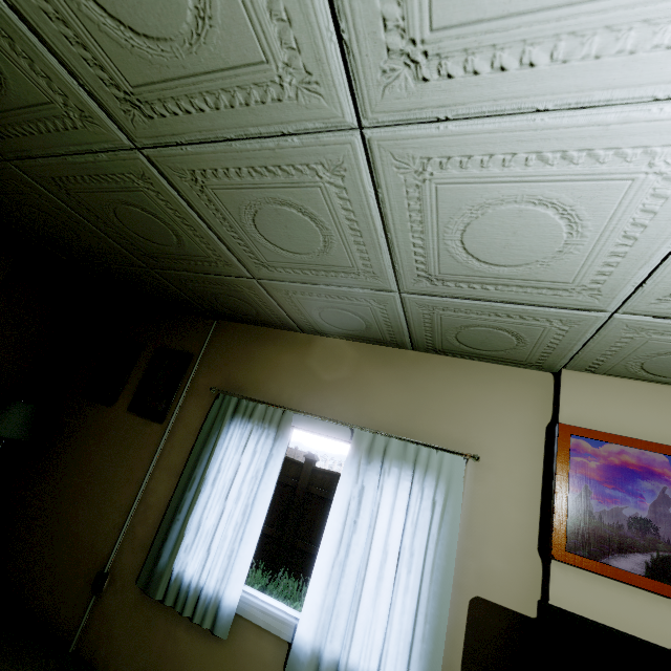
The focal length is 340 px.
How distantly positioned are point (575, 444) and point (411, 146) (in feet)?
6.47

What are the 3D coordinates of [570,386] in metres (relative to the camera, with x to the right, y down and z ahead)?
(1.53, 0.33, 2.19)

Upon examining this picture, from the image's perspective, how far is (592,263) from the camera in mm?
1302

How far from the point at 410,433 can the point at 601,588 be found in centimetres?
126

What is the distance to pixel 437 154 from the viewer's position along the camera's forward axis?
1061mm

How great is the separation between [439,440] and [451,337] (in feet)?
2.45

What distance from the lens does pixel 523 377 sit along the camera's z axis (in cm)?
239

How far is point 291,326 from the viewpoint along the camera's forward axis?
9.83ft

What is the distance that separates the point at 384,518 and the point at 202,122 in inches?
93.9

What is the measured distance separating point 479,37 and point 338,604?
2.75m

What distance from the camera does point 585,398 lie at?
84.0 inches

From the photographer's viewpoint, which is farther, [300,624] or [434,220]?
[300,624]

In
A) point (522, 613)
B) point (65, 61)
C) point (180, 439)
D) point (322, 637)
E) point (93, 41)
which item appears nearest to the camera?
point (93, 41)

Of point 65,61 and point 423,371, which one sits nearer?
point 65,61

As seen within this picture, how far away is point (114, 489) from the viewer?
2.99m

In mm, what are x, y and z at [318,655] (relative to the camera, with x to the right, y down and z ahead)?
(-106, 1962, 2055)

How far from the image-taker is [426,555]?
209 centimetres

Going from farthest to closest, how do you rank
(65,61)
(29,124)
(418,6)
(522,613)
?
(522,613), (29,124), (65,61), (418,6)

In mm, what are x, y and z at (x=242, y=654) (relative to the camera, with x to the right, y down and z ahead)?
(-609, 2096, 2203)

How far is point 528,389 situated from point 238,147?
2.31 meters

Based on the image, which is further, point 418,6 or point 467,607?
point 467,607

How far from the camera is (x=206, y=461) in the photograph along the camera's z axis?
109 inches

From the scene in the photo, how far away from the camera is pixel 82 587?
8.88ft
